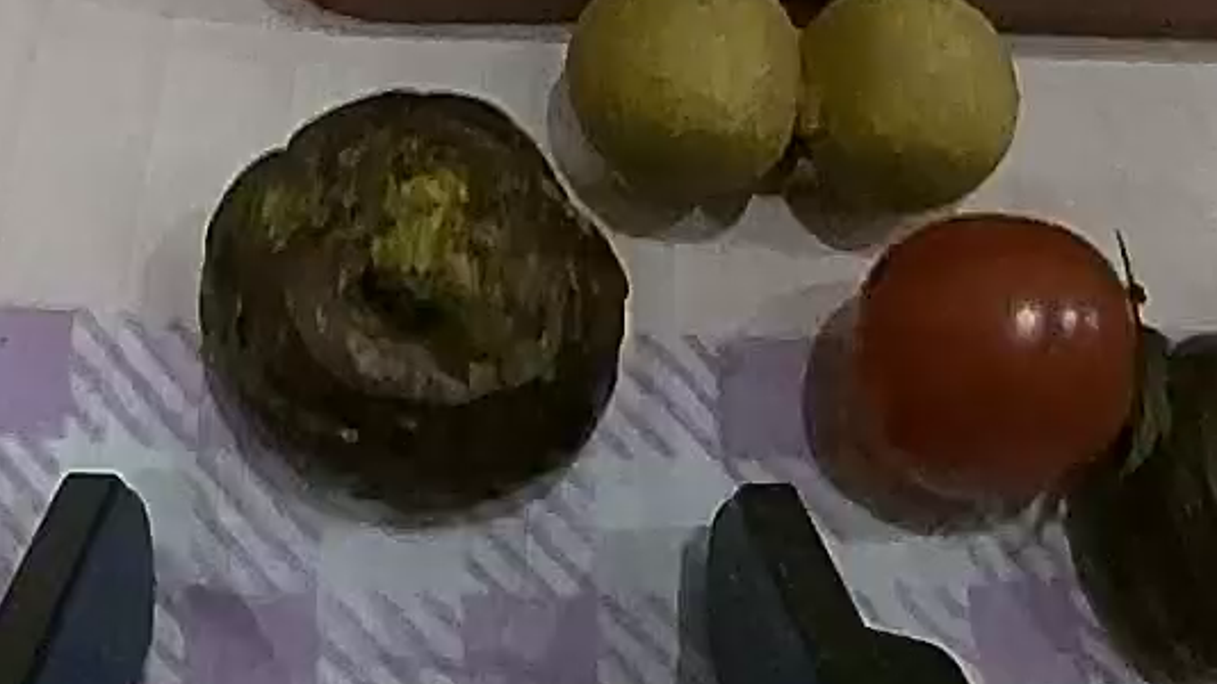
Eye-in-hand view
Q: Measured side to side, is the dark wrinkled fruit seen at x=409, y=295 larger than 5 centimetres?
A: no
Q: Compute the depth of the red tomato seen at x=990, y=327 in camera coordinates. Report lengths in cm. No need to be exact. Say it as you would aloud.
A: twelve centimetres
